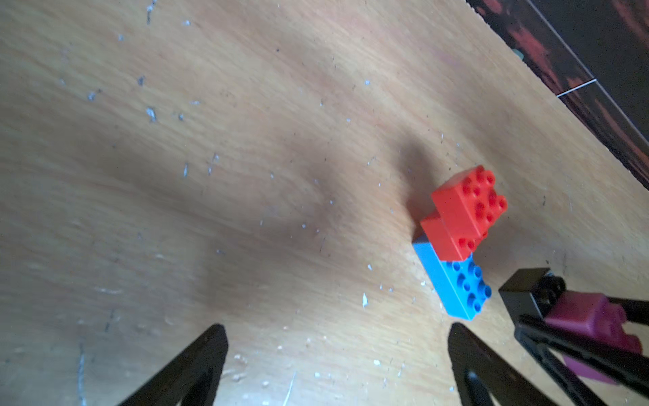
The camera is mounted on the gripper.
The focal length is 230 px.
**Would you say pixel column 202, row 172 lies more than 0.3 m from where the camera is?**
No

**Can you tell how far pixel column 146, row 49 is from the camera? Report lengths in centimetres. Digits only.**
12.9

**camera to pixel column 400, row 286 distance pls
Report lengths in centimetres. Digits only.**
17.3

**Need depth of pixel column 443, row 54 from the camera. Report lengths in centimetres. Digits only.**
24.7

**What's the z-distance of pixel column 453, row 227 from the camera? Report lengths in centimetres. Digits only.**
14.5

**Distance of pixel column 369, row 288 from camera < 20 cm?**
Yes

